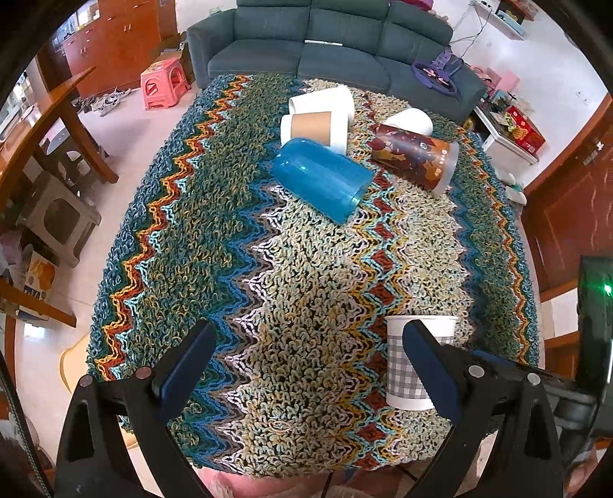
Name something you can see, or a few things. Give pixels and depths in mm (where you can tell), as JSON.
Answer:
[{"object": "blue tumbler", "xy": [324, 178], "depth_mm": 226}, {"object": "sofa", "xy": [307, 50]}, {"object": "patterned brown cup", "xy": [416, 157], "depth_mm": 265}, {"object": "brown sleeve", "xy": [314, 128], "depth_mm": 256}, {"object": "zigzag cloth", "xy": [307, 287], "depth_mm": 234}]

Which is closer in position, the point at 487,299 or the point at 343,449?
the point at 343,449

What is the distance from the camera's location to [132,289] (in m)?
0.20

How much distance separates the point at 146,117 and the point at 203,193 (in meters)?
1.77

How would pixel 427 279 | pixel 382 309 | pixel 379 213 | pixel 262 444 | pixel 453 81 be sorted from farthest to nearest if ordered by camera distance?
pixel 453 81
pixel 379 213
pixel 427 279
pixel 382 309
pixel 262 444

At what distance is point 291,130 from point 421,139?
0.560 ft

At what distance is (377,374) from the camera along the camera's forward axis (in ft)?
0.68

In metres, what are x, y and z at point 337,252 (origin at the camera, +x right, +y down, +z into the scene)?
(0.033, -0.004, 0.254)

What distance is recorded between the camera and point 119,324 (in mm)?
186

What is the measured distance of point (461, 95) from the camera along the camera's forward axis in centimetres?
112.2

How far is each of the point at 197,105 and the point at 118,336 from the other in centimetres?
39.6

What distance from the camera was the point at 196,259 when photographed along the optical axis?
22.8 cm

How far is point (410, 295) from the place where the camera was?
0.25m

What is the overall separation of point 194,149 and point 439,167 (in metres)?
0.34

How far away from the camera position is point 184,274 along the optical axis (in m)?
0.22

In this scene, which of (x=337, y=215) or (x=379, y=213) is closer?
(x=337, y=215)

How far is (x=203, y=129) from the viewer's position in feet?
1.02

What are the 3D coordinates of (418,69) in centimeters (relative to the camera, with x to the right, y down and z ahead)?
(79.3, -133.9, 114.4)
